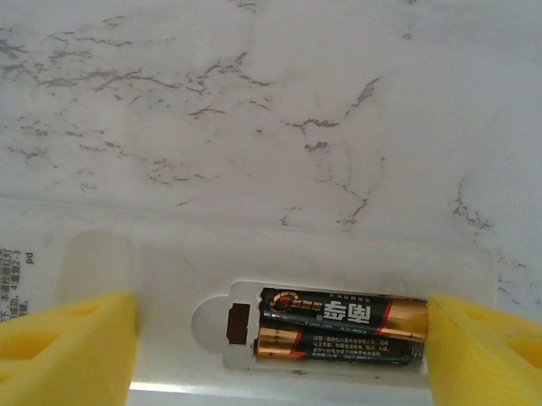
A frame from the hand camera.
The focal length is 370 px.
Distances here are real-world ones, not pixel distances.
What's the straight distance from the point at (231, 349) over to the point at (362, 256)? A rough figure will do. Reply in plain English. Around 4 cm.
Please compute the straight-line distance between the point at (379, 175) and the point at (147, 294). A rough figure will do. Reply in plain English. About 7 cm.
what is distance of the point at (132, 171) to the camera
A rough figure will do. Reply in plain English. That's 11 cm.
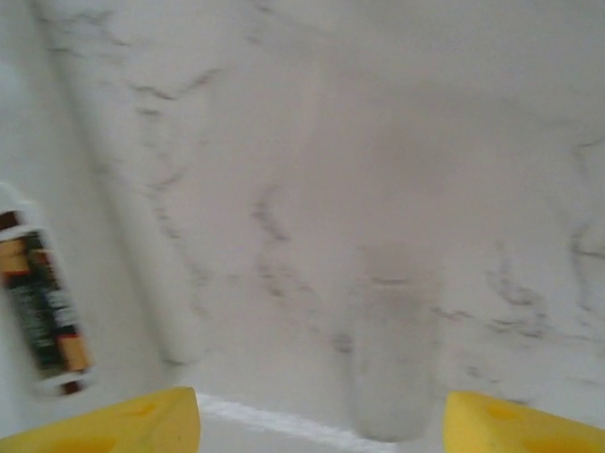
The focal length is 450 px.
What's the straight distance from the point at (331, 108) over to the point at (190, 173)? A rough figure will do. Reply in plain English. Around 5 cm.
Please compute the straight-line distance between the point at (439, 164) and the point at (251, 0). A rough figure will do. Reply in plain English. About 8 cm.
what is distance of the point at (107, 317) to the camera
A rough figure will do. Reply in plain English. That's 15 cm.
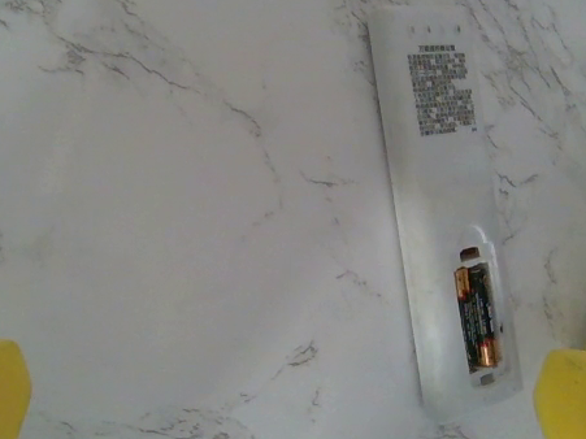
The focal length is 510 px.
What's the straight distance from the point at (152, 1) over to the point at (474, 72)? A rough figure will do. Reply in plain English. Around 14 cm.
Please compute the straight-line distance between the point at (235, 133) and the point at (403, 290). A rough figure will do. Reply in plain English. About 10 cm.
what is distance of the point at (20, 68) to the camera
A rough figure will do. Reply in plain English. That's 16 cm.
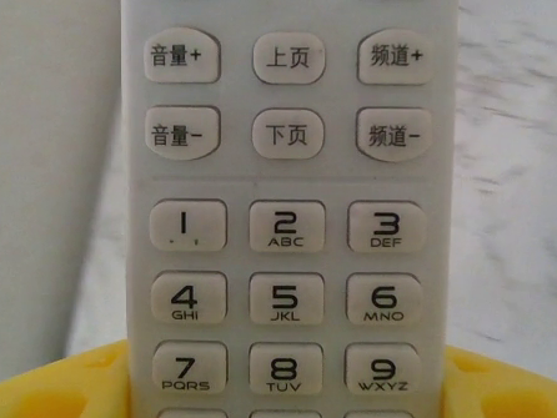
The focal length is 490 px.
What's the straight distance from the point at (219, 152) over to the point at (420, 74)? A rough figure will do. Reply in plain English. Around 3 cm.
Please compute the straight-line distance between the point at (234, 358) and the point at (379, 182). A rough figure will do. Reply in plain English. About 3 cm.
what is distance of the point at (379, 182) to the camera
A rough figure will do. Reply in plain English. That's 7 cm.
